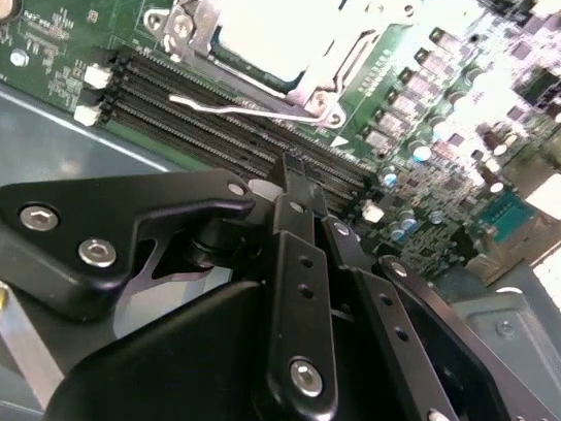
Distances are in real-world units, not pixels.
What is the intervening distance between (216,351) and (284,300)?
1.6 cm

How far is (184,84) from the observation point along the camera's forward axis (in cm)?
19.0

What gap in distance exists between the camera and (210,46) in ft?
0.58

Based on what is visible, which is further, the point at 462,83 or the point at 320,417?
the point at 462,83

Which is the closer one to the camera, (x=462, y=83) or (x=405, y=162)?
(x=462, y=83)

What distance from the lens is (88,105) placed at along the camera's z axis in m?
0.18

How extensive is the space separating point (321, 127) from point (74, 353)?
163 mm

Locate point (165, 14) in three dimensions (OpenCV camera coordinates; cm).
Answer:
(-5.0, -8.5, 17.4)

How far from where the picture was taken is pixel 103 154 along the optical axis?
7.76 inches

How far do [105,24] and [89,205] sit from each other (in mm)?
134

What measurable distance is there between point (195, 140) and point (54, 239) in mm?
145

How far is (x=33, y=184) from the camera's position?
0.251ft

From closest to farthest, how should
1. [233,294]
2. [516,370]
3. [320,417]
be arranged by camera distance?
[320,417] → [233,294] → [516,370]

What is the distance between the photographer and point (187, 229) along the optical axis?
0.10 m

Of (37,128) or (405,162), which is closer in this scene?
(37,128)

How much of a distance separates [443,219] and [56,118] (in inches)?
8.39

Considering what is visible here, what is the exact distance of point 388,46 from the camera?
0.18 meters

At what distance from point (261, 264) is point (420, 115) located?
0.14 metres

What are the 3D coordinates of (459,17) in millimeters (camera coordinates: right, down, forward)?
(75, -81, 173)

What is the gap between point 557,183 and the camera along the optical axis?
18.6cm

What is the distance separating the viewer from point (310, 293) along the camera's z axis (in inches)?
3.29

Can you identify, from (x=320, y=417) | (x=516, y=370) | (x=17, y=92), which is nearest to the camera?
(x=320, y=417)

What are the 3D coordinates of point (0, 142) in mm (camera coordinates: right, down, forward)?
(-120, -29, 169)
